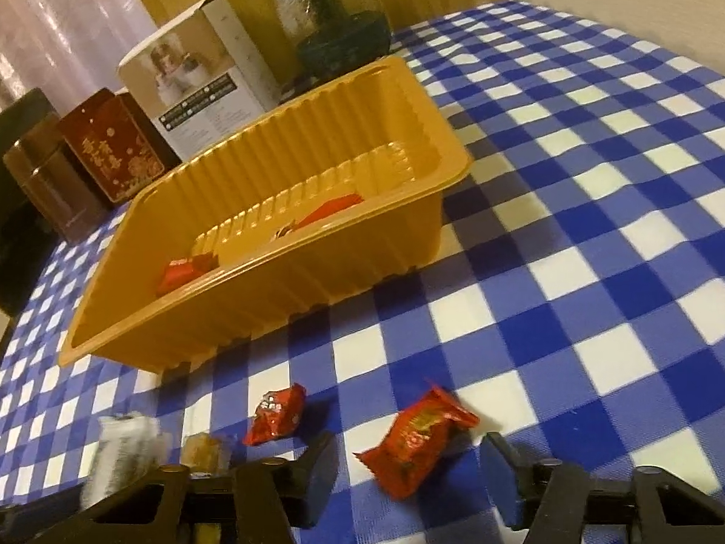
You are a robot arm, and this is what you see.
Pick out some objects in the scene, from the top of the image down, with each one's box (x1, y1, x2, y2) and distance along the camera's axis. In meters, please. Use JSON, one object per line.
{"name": "yellow plastic basket", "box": [59, 56, 472, 372], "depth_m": 0.335}
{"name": "brown canister", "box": [59, 89, 179, 204], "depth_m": 0.466}
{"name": "brown canister", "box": [3, 112, 111, 244], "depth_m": 0.445}
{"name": "red wrapped candy", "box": [275, 193, 364, 238], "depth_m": 0.238}
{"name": "red wrapped candy", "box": [156, 254, 219, 297], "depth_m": 0.294}
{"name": "red wrapped candy", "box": [243, 383, 306, 446], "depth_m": 0.197}
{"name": "red wrapped candy", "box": [356, 386, 479, 500], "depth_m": 0.165}

